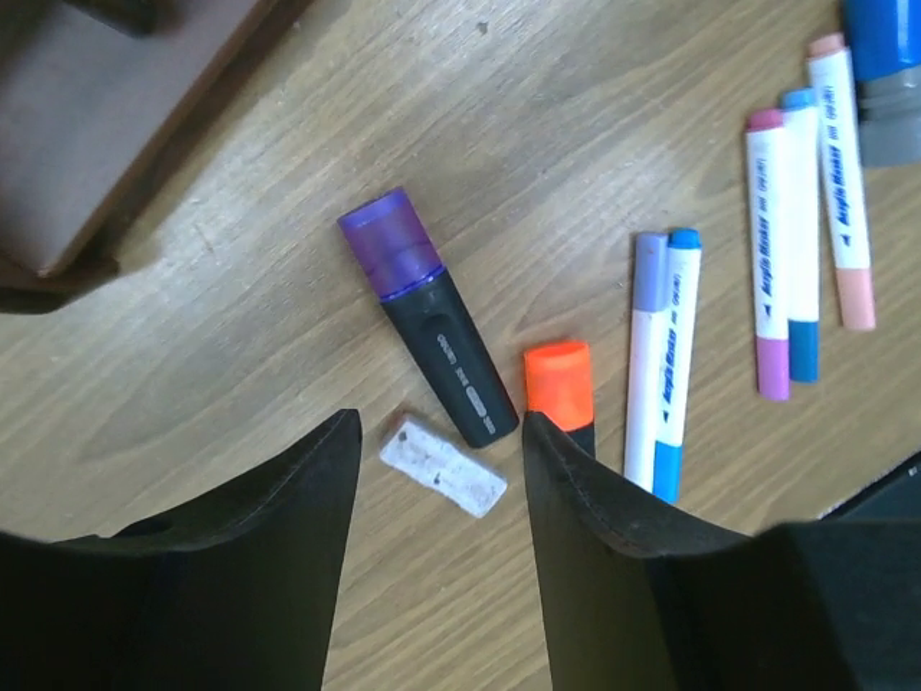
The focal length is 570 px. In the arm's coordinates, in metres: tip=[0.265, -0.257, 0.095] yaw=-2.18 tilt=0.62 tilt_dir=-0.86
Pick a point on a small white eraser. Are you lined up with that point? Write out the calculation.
Small white eraser: at (418, 452)
Going straight down, the gripper lands at: (416, 355)
Gap right in the image ≈ -0.001 m
Gap up in the image ≈ -0.041 m
Image right, in the arm's axes = (cos(yaw), sin(yaw)) = (cos(-2.18), sin(-2.18)) = (-0.572, -0.820)
Image up, in the arm's axes = (-sin(yaw), cos(yaw)) = (0.820, -0.572)
Move = gap right × image right + gap up × image up = -0.001 × (-0.572, -0.820) + (-0.041) × (0.820, -0.572) = (-0.033, 0.024) m
Goal = tip + move = (0.265, -0.257) + (-0.033, 0.024) = (0.232, -0.233) m
Distance to move = √((-0.033)² + 0.024²) = 0.041 m
Lined up (within 0.02 m)? 0.041 ≥ 0.02, so no
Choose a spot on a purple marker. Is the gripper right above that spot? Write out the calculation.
Purple marker: at (384, 233)
Going straight down, the gripper lands at: (416, 355)
Gap right in the image ≈ -0.010 m
Gap up in the image ≈ 0.046 m
Image right, in the arm's axes = (cos(yaw), sin(yaw)) = (cos(-2.18), sin(-2.18)) = (-0.572, -0.820)
Image up, in the arm's axes = (-sin(yaw), cos(yaw)) = (0.820, -0.572)
Move = gap right × image right + gap up × image up = -0.010 × (-0.572, -0.820) + 0.046 × (0.820, -0.572) = (0.043, -0.018) m
Goal = tip + move = (0.265, -0.257) + (0.043, -0.018) = (0.308, -0.275) m
Distance to move = √(0.043² + (-0.018)²) = 0.047 m
Lined up (within 0.02 m)? 0.047 ≥ 0.02, so no
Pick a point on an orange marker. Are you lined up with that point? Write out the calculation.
Orange marker: at (557, 367)
Going straight down, the gripper lands at: (416, 355)
Gap right in the image ≈ 0.054 m
Gap up in the image ≈ -0.006 m
Image right, in the arm's axes = (cos(yaw), sin(yaw)) = (cos(-2.18), sin(-2.18)) = (-0.572, -0.820)
Image up, in the arm's axes = (-sin(yaw), cos(yaw)) = (0.820, -0.572)
Move = gap right × image right + gap up × image up = 0.054 × (-0.572, -0.820) + (-0.006) × (0.820, -0.572) = (-0.036, -0.041) m
Goal = tip + move = (0.265, -0.257) + (-0.036, -0.041) = (0.229, -0.298) m
Distance to move = √((-0.036)² + (-0.041)²) = 0.055 m
Lined up (within 0.02 m)? 0.055 ≥ 0.02, so no
